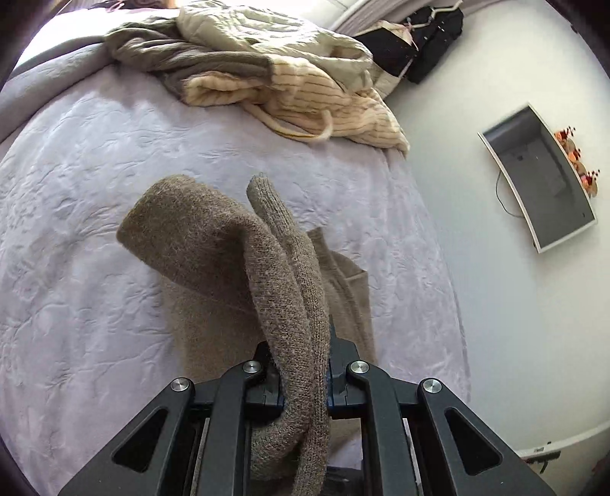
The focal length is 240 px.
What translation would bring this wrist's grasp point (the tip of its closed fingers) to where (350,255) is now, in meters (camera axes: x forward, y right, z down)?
(0.253, 0.074, -0.042)

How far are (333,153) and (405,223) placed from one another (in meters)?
0.232

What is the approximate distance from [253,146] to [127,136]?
202 mm

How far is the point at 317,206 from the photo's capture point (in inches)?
14.59

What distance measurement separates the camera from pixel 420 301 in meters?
0.445

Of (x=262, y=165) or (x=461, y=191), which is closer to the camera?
(x=262, y=165)

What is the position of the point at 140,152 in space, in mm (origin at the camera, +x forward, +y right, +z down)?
(233, -221, -144)

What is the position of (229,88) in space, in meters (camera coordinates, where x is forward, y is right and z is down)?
(0.298, -0.127, -0.282)

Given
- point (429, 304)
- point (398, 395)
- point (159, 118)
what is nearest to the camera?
point (398, 395)

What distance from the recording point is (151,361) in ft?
0.577

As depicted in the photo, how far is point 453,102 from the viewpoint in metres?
1.051

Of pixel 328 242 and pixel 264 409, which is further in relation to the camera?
pixel 328 242

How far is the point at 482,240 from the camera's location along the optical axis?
1.020 metres

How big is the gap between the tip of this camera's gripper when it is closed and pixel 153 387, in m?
0.175

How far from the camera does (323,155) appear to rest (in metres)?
0.441

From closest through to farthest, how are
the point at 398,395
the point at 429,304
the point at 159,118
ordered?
the point at 398,395, the point at 159,118, the point at 429,304

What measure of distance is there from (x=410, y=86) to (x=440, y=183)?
0.844m

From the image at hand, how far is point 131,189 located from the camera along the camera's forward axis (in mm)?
216

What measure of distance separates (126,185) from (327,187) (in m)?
0.318

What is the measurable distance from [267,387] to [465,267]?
1.375 meters

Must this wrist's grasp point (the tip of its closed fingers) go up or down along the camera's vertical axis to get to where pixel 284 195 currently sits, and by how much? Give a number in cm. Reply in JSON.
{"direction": "up", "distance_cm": 12.9}

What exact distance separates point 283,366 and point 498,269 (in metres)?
1.348

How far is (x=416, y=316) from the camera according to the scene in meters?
0.421

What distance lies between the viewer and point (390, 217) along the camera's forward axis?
492mm

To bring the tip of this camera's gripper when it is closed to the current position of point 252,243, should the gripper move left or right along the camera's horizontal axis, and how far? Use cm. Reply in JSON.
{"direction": "left", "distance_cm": 2.3}

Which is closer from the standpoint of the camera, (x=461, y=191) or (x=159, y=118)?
(x=159, y=118)

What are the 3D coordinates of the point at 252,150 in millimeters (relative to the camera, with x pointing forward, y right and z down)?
(330, -82, -169)
